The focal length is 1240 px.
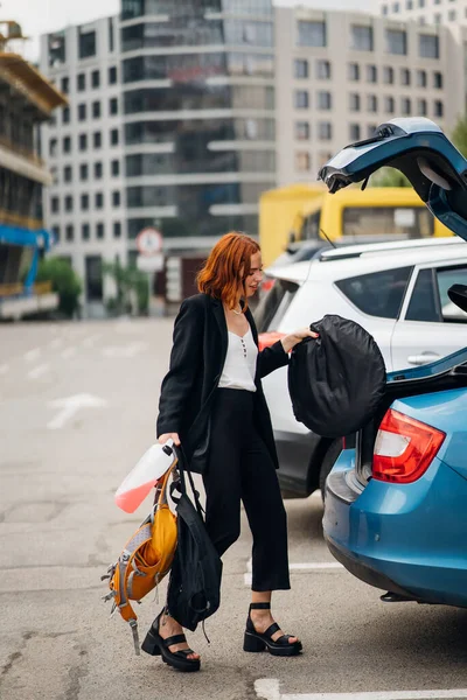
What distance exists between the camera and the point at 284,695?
14.6 ft

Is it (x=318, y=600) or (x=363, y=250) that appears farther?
(x=363, y=250)

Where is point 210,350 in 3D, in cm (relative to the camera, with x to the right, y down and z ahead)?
(-9, 0, 485)

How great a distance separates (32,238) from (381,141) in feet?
234

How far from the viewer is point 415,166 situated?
477 centimetres

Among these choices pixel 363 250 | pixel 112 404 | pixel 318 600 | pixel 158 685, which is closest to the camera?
pixel 158 685

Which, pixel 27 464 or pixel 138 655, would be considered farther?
pixel 27 464

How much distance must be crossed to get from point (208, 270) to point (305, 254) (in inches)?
444

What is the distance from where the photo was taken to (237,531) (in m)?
4.93

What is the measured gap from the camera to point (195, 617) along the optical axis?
4730 mm

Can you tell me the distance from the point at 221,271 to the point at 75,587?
2.26 m

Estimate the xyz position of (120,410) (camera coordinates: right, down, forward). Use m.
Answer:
(-1.43, 0.77, 15.82)

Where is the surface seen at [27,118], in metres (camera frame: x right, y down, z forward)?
(-12.40, -13.94, 74.81)

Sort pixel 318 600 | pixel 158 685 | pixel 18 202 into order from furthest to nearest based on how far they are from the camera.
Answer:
1. pixel 18 202
2. pixel 318 600
3. pixel 158 685

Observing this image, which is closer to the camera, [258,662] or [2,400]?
[258,662]

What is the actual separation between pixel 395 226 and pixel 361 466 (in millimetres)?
17862

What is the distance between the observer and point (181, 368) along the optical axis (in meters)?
4.87

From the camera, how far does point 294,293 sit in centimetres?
743

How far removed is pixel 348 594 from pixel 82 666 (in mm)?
1614

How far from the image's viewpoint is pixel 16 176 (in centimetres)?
7238

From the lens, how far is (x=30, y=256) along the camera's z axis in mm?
75250

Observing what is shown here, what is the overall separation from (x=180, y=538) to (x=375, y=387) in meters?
0.94

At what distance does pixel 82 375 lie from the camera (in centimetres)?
2150
